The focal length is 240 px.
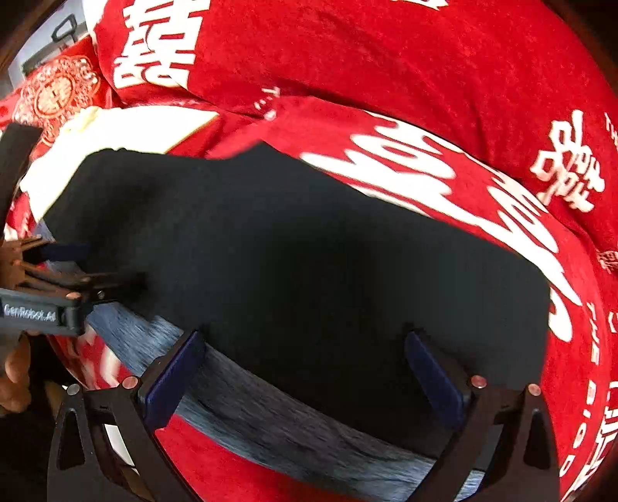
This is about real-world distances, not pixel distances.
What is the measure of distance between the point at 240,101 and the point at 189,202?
1.044 feet

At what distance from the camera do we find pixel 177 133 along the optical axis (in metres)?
0.30

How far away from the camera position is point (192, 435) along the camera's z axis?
0.11 m

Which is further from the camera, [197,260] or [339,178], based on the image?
[339,178]

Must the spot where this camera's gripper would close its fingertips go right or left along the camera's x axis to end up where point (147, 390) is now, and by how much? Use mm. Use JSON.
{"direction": "left", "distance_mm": 57}

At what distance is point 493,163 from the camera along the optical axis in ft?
0.90

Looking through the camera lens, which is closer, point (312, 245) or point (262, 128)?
point (312, 245)

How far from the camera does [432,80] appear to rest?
22.2 cm

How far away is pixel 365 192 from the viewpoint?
208mm

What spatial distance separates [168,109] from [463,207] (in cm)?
51.9

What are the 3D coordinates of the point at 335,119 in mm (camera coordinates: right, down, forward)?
(46, -209, 301)

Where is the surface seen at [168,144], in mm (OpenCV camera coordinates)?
(-204, -180, 287)

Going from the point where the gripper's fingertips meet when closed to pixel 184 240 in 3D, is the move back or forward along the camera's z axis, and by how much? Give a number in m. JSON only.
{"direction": "forward", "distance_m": 0.029}

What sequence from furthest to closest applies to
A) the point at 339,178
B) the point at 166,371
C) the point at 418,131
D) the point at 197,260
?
the point at 418,131, the point at 339,178, the point at 197,260, the point at 166,371

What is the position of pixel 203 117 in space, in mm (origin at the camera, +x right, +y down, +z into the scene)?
(-170, -248, 325)

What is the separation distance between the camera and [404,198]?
8.09 inches

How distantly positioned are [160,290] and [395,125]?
0.37m

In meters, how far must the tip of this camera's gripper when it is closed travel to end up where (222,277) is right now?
0.06

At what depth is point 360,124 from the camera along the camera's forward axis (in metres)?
0.30

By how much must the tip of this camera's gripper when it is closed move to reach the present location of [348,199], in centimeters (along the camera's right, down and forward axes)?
(3.2, -8.3, 3.7)

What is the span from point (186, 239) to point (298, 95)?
33.3 centimetres

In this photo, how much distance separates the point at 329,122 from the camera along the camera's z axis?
0.975ft

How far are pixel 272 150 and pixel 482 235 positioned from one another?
215mm

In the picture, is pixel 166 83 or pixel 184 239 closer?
pixel 184 239

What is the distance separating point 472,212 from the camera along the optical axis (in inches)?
7.97

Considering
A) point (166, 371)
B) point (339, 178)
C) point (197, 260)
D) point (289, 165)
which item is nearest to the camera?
point (166, 371)

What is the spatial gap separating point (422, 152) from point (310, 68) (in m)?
0.22
